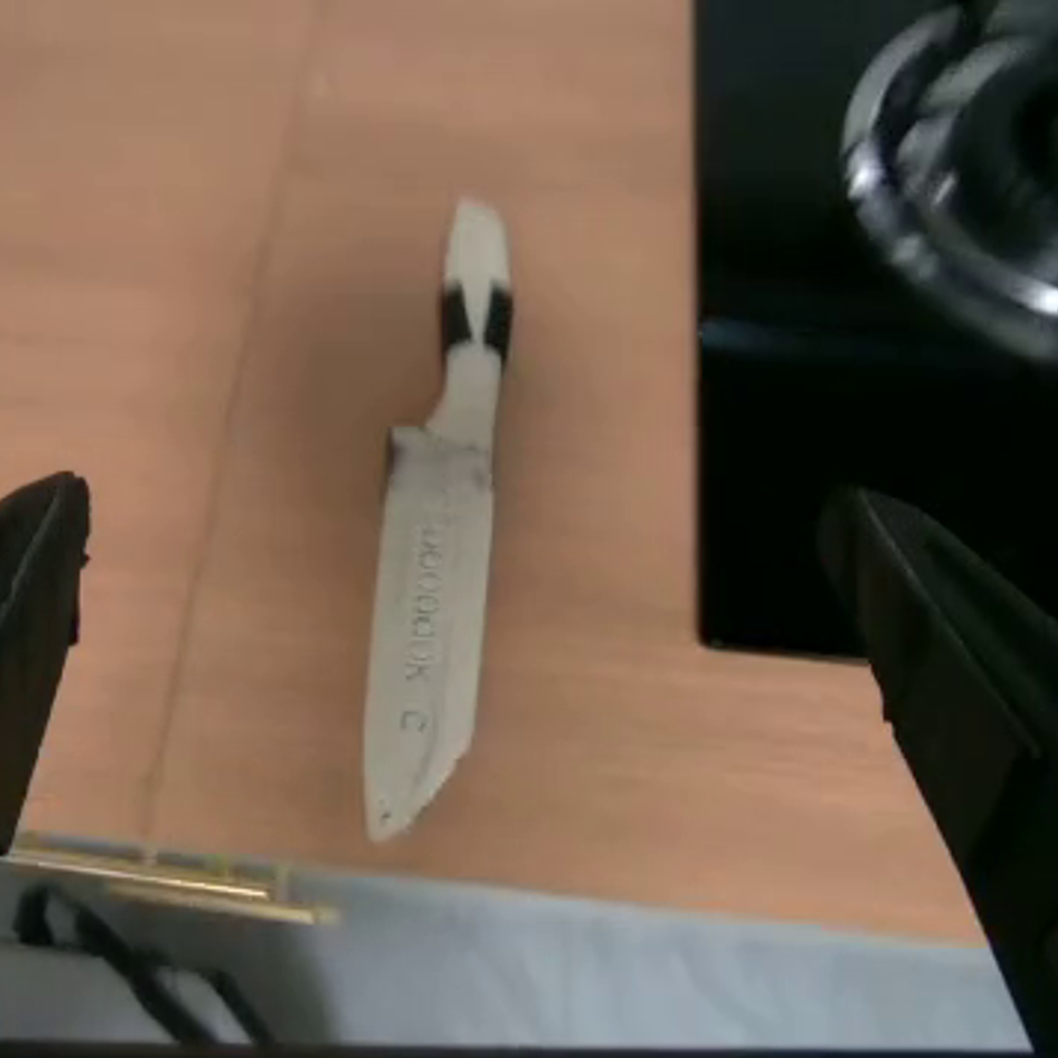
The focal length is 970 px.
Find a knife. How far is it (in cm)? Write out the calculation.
Pixel: (443, 579)
Edges: (383, 517), (492, 527)
Apparent size = √((492 - 383)² + (527 - 517)²) = 109 px
Real size ≈ 4.6 cm
Distance = focal length · real size / apparent size = 970 · 4.6 / 109 = 40.9 cm
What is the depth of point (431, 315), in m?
0.458
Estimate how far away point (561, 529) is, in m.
0.410
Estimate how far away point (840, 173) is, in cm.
48.8
